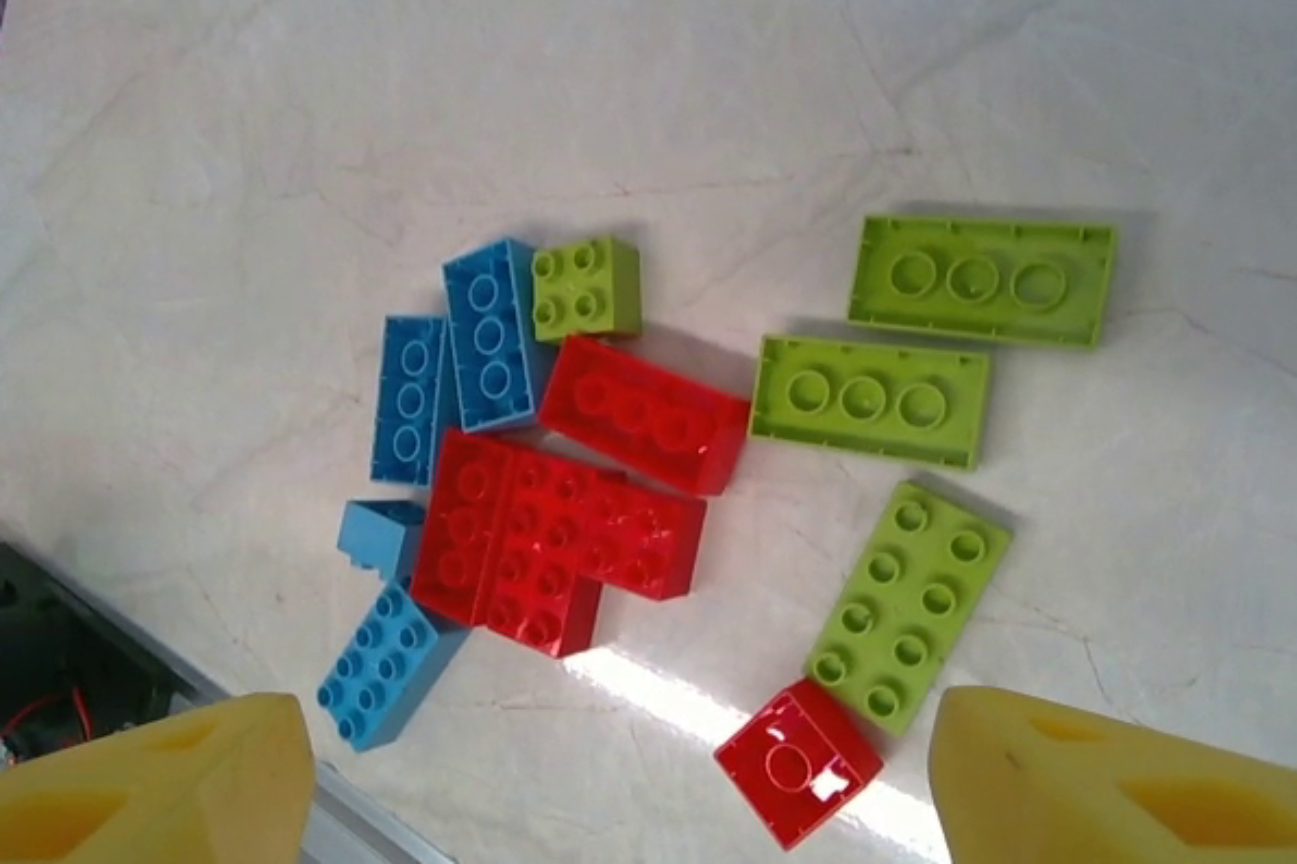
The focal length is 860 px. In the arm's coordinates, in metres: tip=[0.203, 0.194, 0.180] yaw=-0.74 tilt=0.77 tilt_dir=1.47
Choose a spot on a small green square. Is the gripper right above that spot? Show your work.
Small green square: at (586, 290)
Where the gripper would land: (914, 609)
Offset right in the image: about -0.095 m
Offset up in the image: about 0.099 m
Image right, in the arm's axes = (cos(yaw), sin(yaw)) = (cos(-0.74), sin(-0.74)) = (0.738, -0.674)
Image up, in the arm's axes = (-sin(yaw), cos(yaw)) = (0.674, 0.738)
Move = offset right * image right + offset up * image up = -0.095 * (0.738, -0.674) + 0.099 * (0.674, 0.738) = (-0.003, 0.137) m
Goal = tip + move = (0.203, 0.194) + (-0.003, 0.137) = (0.200, 0.331) m
Length of the move = sqrt((-0.003)^2 + 0.137^2) = 0.137 m
Lined up (within 0.02 m)? 0.137 >= 0.02, so no
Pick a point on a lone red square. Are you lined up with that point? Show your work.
Lone red square: at (799, 760)
Where the gripper would land: (914, 609)
Offset right in the image: about -0.030 m
Offset up in the image: about -0.041 m
Image right, in the arm's axes = (cos(yaw), sin(yaw)) = (cos(-0.74), sin(-0.74)) = (0.738, -0.674)
Image up, in the arm's axes = (-sin(yaw), cos(yaw)) = (0.674, 0.738)
Move = offset right * image right + offset up * image up = -0.030 * (0.738, -0.674) + (-0.041) * (0.674, 0.738) = (-0.050, -0.010) m
Goal = tip + move = (0.203, 0.194) + (-0.050, -0.010) = (0.153, 0.184) m
Length of the move = sqrt((-0.050)^2 + (-0.010)^2) = 0.051 m
Lined up (within 0.02 m)? 0.051 >= 0.02, so no
